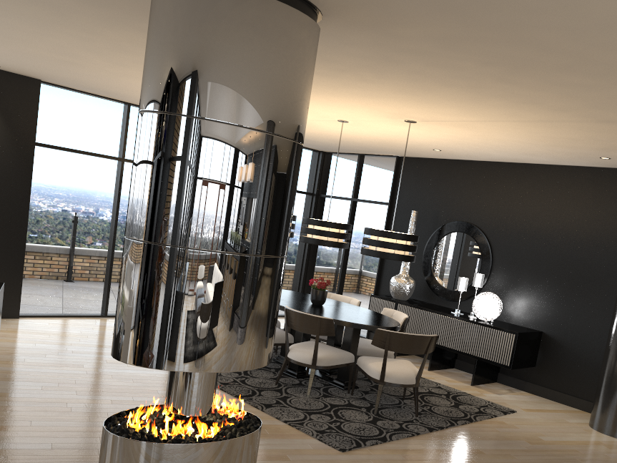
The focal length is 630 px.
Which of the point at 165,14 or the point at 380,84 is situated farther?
the point at 380,84

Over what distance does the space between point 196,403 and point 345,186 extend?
7.08 m

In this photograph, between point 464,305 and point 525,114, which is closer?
point 525,114

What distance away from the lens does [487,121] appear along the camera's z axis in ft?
18.2

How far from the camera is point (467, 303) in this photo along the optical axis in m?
8.22

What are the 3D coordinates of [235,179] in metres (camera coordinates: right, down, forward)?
(-0.34, -0.24, 3.01)

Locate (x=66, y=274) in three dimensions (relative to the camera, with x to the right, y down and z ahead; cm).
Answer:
(-299, 53, 780)

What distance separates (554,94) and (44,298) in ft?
20.2

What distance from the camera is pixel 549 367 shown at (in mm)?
7340

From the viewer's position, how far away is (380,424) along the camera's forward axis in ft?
17.6

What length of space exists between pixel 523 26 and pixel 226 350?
6.83ft

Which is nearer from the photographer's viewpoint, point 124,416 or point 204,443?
point 204,443

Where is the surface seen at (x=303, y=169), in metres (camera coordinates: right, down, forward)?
(-0.08, -0.98, 10.20)

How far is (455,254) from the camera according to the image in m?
8.42

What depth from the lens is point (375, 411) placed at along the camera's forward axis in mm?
5639

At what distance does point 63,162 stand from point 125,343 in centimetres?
527

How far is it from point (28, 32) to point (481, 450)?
4854 millimetres

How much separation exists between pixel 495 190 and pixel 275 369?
367cm

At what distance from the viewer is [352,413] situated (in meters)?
5.55

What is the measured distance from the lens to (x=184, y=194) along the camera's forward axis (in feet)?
9.62

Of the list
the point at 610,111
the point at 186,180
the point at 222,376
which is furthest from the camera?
the point at 222,376

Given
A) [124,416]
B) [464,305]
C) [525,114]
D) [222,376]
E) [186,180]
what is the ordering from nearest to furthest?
[186,180] < [124,416] < [525,114] < [222,376] < [464,305]

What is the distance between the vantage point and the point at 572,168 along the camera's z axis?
7430mm
